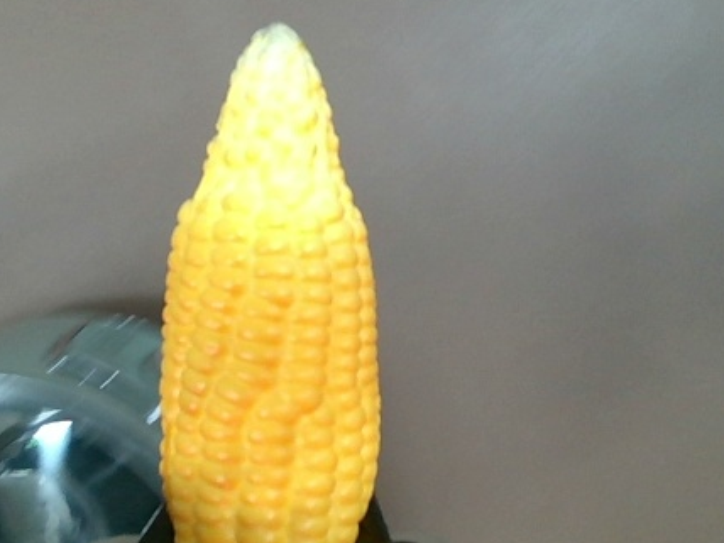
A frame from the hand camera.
- Tell me: pixel (711,334) or pixel (154,437), which is nearer the camera?
- Looking at pixel (711,334) and pixel (154,437), what sits nearer the lens is pixel (154,437).
- Tell me: pixel (499,66) or pixel (315,516), which is nearer the camera?
- Looking at pixel (499,66) and pixel (315,516), what sits nearer the lens is pixel (315,516).
- Estimate the distance from the camera to pixel (442,29).
- Pixel (442,29) sits 0.382 m from the camera.
